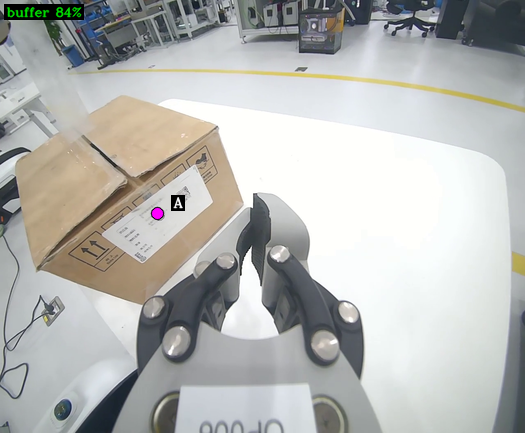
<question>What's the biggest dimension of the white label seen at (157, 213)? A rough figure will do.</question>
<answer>127 mm</answer>
